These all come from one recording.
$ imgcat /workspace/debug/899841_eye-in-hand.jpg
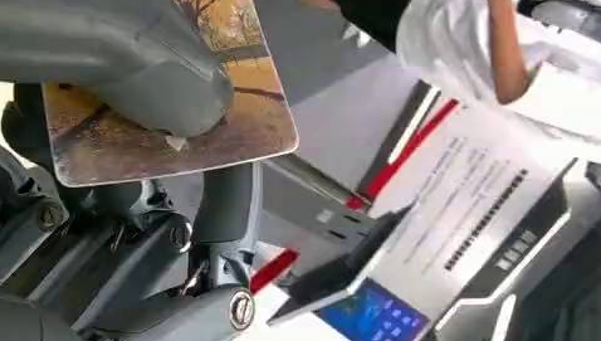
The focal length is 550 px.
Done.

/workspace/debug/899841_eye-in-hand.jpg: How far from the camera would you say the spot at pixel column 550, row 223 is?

approximately 519cm

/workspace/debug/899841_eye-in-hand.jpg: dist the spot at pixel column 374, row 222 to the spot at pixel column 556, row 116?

approximately 56cm

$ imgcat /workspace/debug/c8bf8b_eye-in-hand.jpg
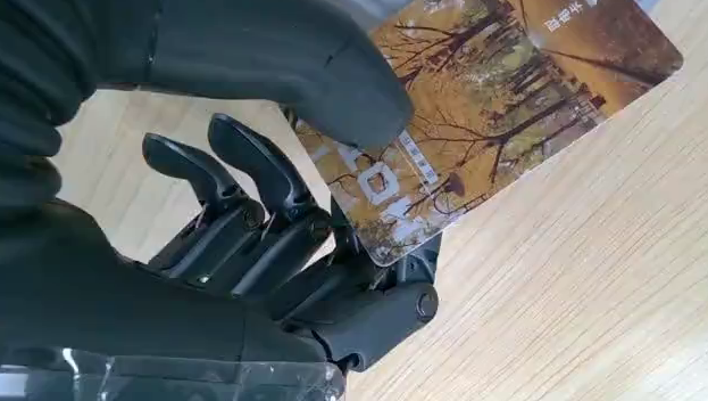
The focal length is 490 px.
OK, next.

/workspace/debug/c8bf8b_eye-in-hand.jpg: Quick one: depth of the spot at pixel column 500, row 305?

approximately 22cm

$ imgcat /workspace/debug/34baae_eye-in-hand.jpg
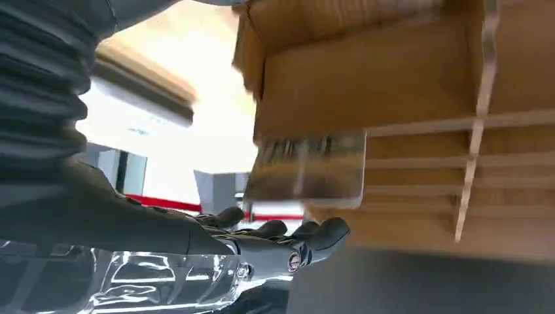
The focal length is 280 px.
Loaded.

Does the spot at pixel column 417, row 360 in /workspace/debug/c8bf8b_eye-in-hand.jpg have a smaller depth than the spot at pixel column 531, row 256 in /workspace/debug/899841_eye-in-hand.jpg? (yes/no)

yes

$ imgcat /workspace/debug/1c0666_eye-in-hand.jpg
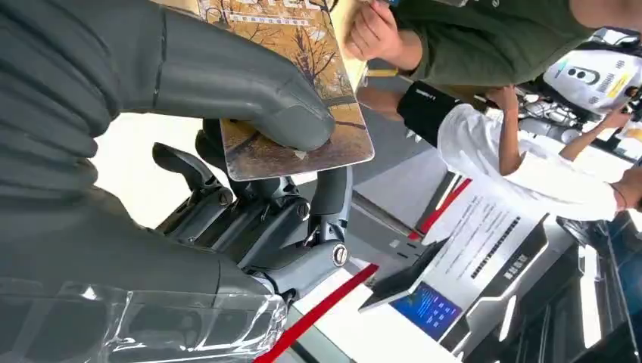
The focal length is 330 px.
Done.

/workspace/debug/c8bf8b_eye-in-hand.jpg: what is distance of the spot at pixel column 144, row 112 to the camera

approximately 19cm

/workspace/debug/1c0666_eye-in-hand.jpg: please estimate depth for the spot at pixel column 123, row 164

approximately 38cm

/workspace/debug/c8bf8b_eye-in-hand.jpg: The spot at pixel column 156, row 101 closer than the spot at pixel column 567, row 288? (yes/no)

yes

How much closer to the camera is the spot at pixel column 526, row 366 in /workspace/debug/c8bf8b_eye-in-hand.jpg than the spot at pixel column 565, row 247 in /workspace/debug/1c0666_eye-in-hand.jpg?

421cm

